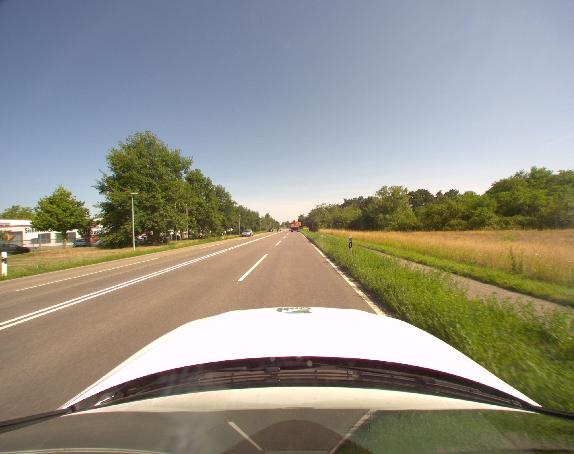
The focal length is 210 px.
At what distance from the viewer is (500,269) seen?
647cm

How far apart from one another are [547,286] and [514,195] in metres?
39.2

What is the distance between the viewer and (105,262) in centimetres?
1282

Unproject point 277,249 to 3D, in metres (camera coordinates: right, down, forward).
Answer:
(-0.89, 1.61, 14.52)

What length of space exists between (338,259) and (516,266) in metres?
5.29

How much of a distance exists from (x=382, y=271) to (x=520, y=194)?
4100 centimetres

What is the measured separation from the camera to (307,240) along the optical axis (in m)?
23.9

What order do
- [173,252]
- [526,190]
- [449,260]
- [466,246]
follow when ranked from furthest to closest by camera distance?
1. [526,190]
2. [173,252]
3. [466,246]
4. [449,260]

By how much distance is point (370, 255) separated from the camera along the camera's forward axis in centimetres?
804

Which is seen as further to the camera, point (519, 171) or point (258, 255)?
point (519, 171)

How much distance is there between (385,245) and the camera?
1506cm

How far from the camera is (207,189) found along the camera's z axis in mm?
47246

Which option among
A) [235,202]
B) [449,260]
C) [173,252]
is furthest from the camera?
[235,202]

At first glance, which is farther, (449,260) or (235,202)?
(235,202)

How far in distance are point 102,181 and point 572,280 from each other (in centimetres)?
3891

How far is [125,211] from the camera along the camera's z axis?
1060 inches

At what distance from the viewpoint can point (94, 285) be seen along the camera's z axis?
6182mm

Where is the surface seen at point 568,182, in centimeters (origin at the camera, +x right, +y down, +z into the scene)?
(4523, -690, 3501)

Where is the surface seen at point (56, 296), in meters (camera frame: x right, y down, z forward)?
(-5.66, 1.69, 5.18)

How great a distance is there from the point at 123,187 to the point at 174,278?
106 feet

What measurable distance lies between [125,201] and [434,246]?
3100 cm

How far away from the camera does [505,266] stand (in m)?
6.43

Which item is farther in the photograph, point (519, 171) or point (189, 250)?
point (519, 171)
